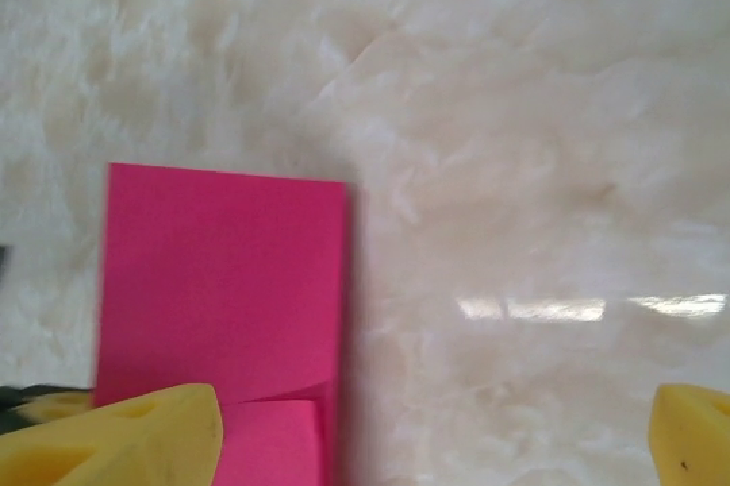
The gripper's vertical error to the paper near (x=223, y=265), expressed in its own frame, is 3.5 centimetres down.
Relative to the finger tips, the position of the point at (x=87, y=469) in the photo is lower.
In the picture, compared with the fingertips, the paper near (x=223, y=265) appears higher.
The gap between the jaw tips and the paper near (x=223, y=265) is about 13.7 centimetres.
